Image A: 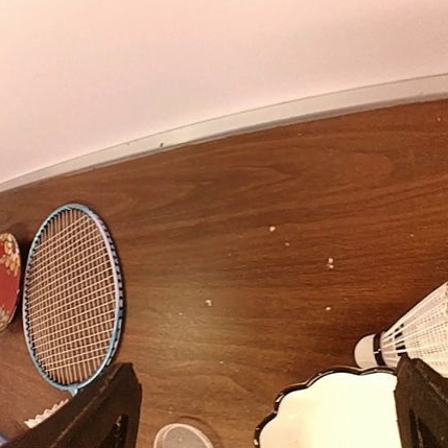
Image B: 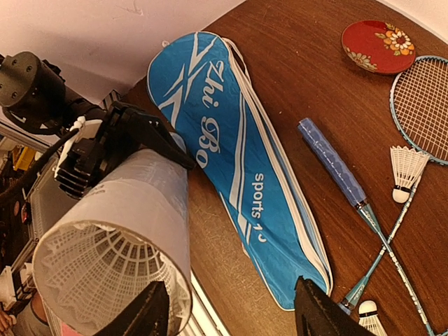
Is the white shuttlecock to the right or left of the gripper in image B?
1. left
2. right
2
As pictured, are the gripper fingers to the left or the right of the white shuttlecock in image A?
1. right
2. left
2
